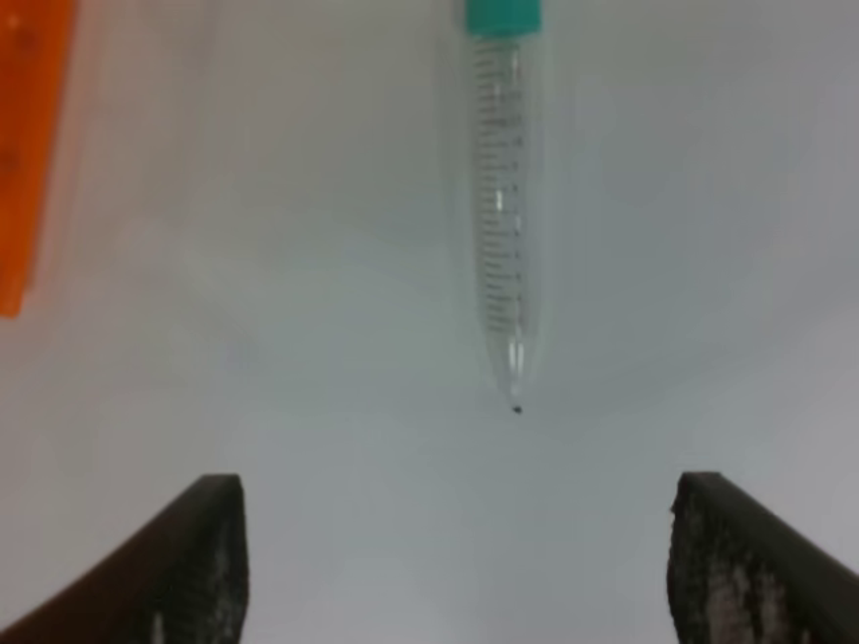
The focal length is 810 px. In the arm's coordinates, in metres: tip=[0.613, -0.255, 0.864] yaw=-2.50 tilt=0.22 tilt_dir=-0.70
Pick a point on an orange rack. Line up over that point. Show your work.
Orange rack: at (34, 26)
Where the gripper would land: (462, 342)
Gap right in the image: about -0.119 m
Gap up in the image: about 0.095 m
Image right, in the arm's axes = (cos(yaw), sin(yaw)) = (cos(-2.50), sin(-2.50)) = (-0.801, -0.598)
Image up, in the arm's axes = (-sin(yaw), cos(yaw)) = (0.598, -0.801)
Move = gap right * image right + gap up * image up = -0.119 * (-0.801, -0.598) + 0.095 * (0.598, -0.801) = (0.152, -0.005) m
Target = tip + move = (0.613, -0.255) + (0.152, -0.005) = (0.765, -0.260) m
Length of the move = sqrt(0.152^2 + (-0.005)^2) = 0.152 m
Lined up to begin with (within 0.02 m)? 0.152 >= 0.02, so no
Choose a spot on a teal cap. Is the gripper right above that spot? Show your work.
Teal cap: at (493, 19)
Where the gripper would land: (462, 342)
Gap right in the image: about 0.009 m
Gap up in the image: about 0.098 m
Image right, in the arm's axes = (cos(yaw), sin(yaw)) = (cos(-2.50), sin(-2.50)) = (-0.801, -0.598)
Image up, in the arm's axes = (-sin(yaw), cos(yaw)) = (0.598, -0.801)
Move = gap right * image right + gap up * image up = 0.009 * (-0.801, -0.598) + 0.098 * (0.598, -0.801) = (0.051, -0.084) m
Target = tip + move = (0.613, -0.255) + (0.051, -0.084) = (0.664, -0.339) m
Length of the move = sqrt(0.051^2 + (-0.084)^2) = 0.098 m
Lined up (within 0.02 m)? 0.098 >= 0.02, so no
